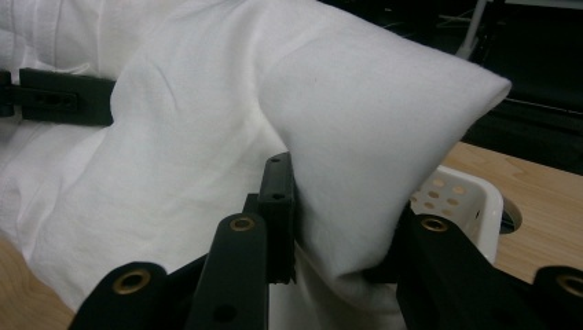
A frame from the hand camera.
When you look at this photo, can you tell me which of the two, the spot at pixel <102, 253> or the spot at pixel <393, 96>, is positioned farther away from the camera that took it?
[A] the spot at pixel <393, 96>
[B] the spot at pixel <102, 253>
Answer: B
In terms of distance to the camera, which is greater: the spot at pixel <356, 158> or the spot at pixel <102, 237>?
[A] the spot at pixel <102, 237>
[B] the spot at pixel <356, 158>
Answer: A
How much greater is the camera distance to the spot at pixel <132, 157> than to the spot at pixel <354, 278>?
[A] 3.2 centimeters
[B] 4.9 centimeters
Answer: B
The spot at pixel <268, 136> — depth?
[A] 21.6 centimeters
[B] 10.8 centimeters
[C] 5.4 centimeters
[D] 2.7 centimeters
Answer: B
Estimate, in the real 3D scene, the distance from the spot at pixel <102, 237> to the spot at pixel <268, 136>.
[A] 17.8 centimeters
[B] 8.1 centimeters
Answer: B
What is the distance between the spot at pixel <102, 253> and the spot at pixel <354, 278>, measured point to point?
[A] 10.2 centimeters
[B] 4.8 centimeters
Answer: A
